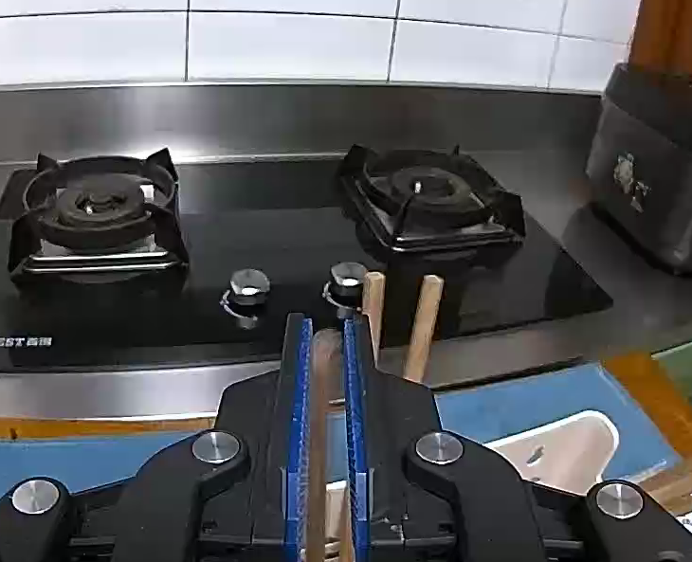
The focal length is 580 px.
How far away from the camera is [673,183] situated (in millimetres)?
684

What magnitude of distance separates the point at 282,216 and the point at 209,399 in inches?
13.03

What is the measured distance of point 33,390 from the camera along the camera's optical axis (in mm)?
465

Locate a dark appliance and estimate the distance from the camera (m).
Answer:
(684,176), 0.666 m

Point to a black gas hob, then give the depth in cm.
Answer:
(269,237), 72.0 cm

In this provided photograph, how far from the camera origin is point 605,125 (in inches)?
31.51

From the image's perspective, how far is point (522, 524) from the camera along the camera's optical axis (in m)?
0.07

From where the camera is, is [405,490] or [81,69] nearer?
[405,490]

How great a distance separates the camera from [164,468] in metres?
0.08

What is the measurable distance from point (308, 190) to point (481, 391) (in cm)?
42.8

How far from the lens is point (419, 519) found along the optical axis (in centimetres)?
7.6

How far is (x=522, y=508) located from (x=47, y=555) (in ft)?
0.20

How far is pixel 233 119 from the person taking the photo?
0.86m

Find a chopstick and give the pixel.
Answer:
(319, 480)

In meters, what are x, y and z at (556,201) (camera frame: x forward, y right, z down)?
(0.888, 0.338, -0.120)

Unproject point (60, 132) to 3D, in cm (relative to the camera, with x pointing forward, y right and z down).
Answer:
(79.1, -43.5, -21.4)

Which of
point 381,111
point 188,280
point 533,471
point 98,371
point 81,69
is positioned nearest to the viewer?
point 533,471

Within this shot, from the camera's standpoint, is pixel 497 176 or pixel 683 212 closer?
pixel 683 212

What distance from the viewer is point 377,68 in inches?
35.61

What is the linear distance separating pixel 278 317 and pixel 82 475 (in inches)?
10.57
